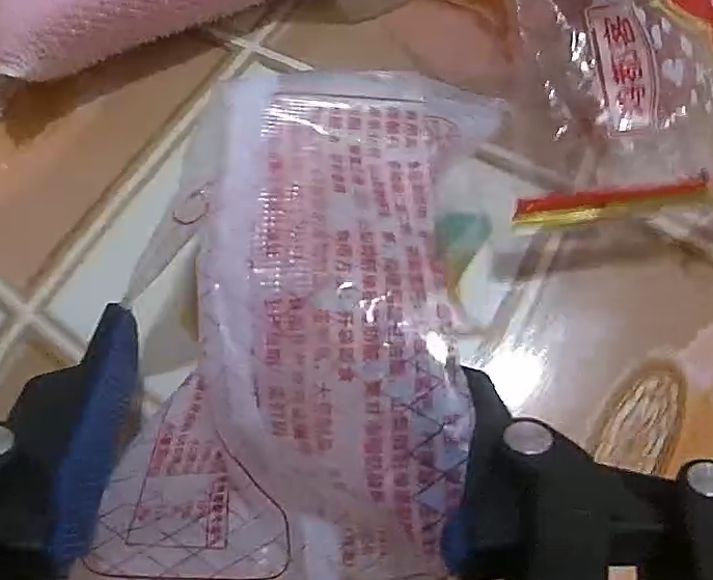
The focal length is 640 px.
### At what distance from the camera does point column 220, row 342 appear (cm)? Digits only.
9.6

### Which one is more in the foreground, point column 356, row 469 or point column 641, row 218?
point column 356, row 469

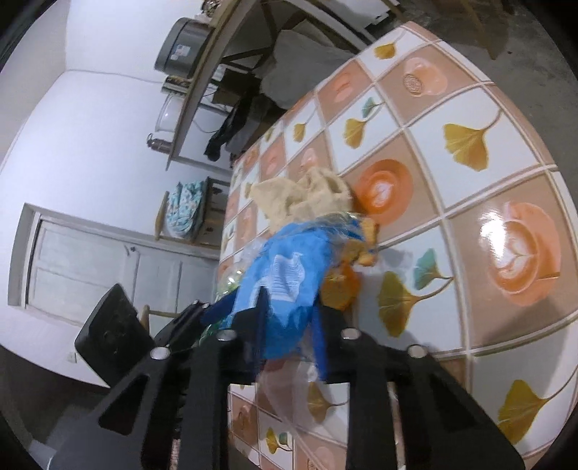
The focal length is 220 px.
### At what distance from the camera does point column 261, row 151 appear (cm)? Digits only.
46.9

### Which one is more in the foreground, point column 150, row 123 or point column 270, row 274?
point column 270, row 274

